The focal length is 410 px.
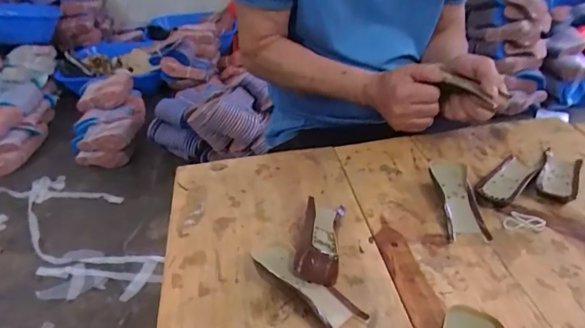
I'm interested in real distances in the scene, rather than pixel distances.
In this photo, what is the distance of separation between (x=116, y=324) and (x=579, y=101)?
2.35m

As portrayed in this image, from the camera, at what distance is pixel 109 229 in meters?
1.54

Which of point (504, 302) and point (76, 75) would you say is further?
point (76, 75)

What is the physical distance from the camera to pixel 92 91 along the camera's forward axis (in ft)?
6.63

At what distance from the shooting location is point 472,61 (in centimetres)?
61.6

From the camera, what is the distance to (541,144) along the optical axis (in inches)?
24.33

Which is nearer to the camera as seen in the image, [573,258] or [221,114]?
[573,258]

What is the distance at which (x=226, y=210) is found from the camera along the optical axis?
518 millimetres

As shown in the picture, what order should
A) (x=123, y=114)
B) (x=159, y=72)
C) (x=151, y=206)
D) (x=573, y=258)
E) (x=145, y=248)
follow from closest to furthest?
(x=573, y=258) < (x=145, y=248) < (x=151, y=206) < (x=123, y=114) < (x=159, y=72)

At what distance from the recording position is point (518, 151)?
0.60 m

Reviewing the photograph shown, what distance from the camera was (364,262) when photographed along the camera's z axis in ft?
1.46

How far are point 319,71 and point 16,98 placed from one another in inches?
76.83

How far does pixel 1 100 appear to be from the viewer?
202.6 cm

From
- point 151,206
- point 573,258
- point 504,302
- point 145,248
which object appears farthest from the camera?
point 151,206

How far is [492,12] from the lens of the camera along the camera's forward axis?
2.13 metres

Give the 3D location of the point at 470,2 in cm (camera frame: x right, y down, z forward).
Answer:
(101.7, -92.2, 236.6)

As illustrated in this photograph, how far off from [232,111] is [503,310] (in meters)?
1.37

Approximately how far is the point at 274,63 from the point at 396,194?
13.05 inches

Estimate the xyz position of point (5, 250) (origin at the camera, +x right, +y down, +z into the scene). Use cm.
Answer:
(-102.5, 30.9, 148.0)

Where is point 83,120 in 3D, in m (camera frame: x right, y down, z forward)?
(-1.009, -0.212, 2.007)

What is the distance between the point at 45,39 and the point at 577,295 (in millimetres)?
2588

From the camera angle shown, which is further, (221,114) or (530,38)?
(530,38)

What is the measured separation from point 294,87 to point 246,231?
0.34 metres
